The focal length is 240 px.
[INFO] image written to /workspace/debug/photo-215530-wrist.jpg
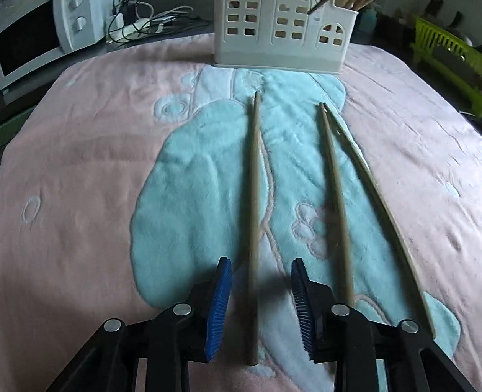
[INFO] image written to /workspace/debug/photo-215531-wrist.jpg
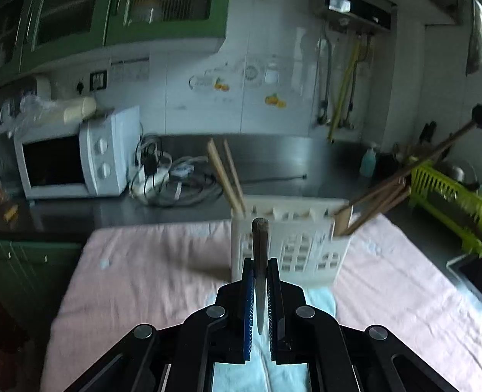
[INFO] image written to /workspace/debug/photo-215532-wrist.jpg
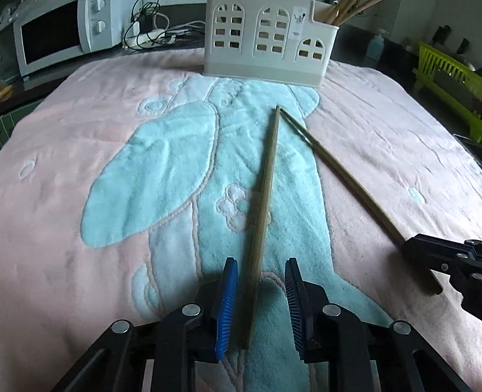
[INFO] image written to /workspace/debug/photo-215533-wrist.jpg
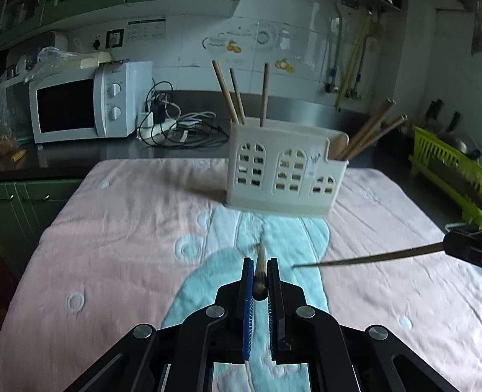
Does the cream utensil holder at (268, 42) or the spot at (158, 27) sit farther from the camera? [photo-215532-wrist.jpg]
the spot at (158, 27)
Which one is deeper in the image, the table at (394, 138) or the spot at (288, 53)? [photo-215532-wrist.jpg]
the spot at (288, 53)
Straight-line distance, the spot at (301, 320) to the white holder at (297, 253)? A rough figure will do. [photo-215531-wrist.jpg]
28 centimeters
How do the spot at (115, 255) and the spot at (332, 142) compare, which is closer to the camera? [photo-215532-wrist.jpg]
the spot at (115, 255)
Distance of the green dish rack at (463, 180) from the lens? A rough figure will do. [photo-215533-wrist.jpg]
49 centimeters
